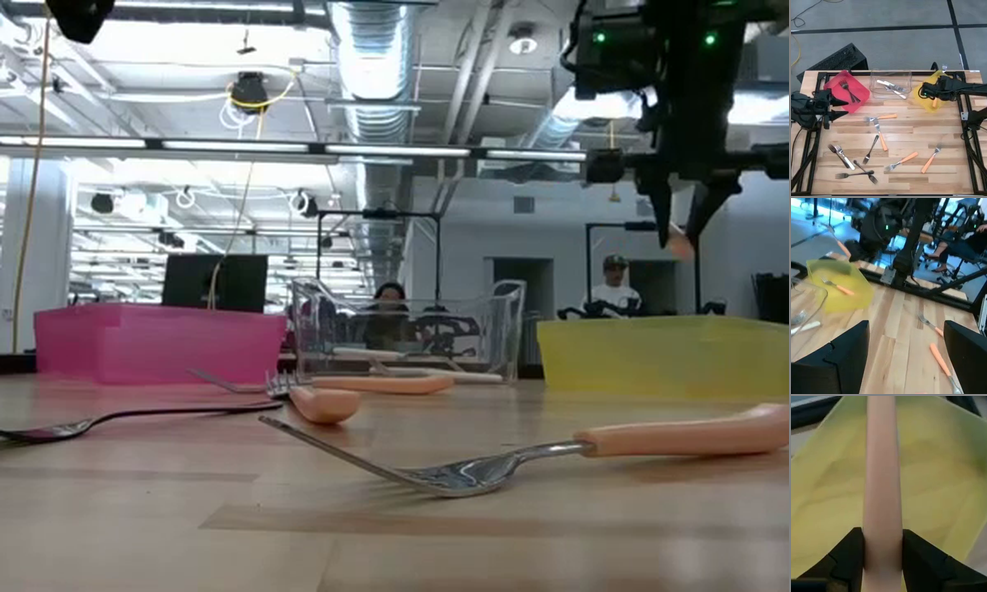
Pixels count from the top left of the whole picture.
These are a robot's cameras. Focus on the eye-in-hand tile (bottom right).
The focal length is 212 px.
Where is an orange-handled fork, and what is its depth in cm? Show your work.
Location: (882, 481)
Edges: (864, 495), (901, 495)
Apparent size = 901 - 864 = 37 px
Physical size ~ 1.7 cm
Distance from the camera = focal length * physical size / apparent size = 212 * 1.7 / 37 = 9.7 cm
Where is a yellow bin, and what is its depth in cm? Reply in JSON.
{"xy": [963, 468], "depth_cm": 26.8}
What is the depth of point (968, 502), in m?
0.255
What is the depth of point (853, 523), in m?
0.257
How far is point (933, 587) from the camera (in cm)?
6.5
